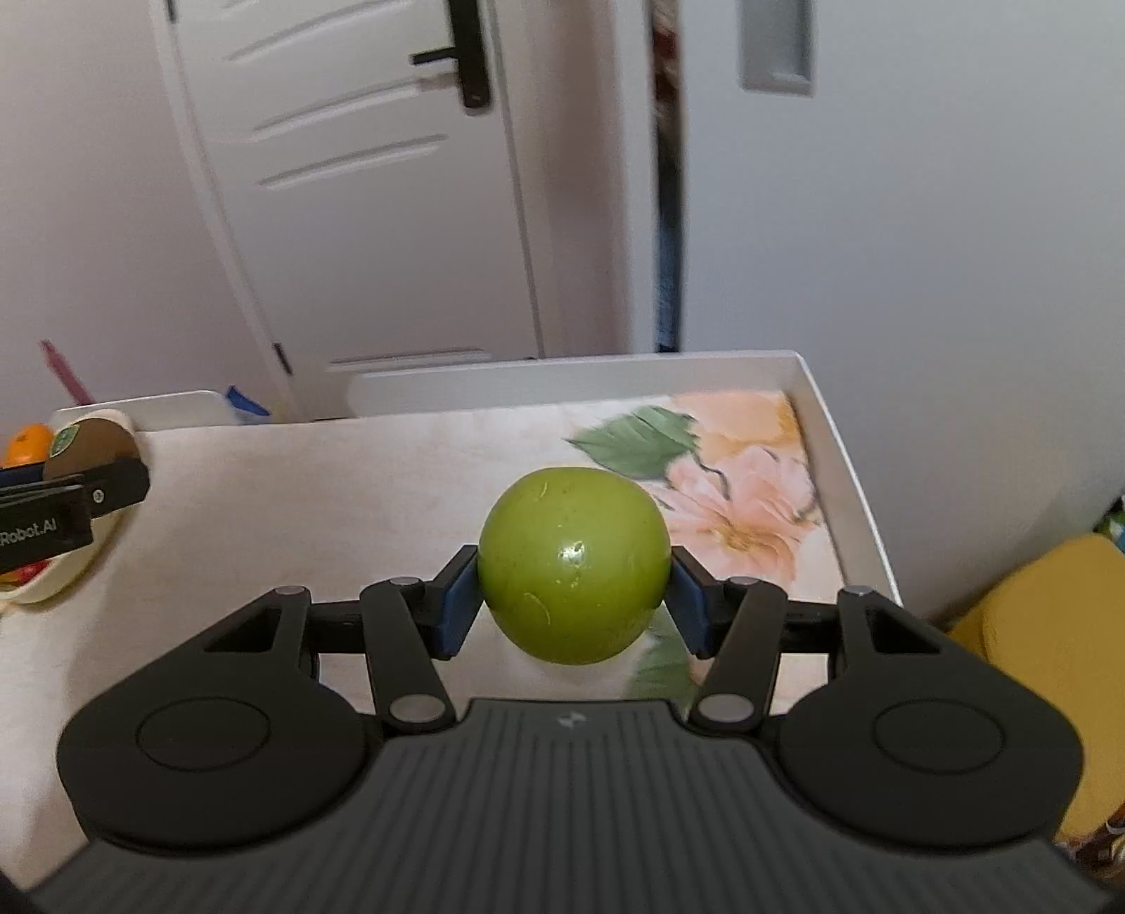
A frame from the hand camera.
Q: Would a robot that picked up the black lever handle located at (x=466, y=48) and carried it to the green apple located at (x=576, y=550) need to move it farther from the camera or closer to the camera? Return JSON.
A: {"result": "closer"}
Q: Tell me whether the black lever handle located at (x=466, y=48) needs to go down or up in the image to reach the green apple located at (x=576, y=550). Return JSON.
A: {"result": "down"}
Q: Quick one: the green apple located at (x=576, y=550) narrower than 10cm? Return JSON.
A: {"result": true}
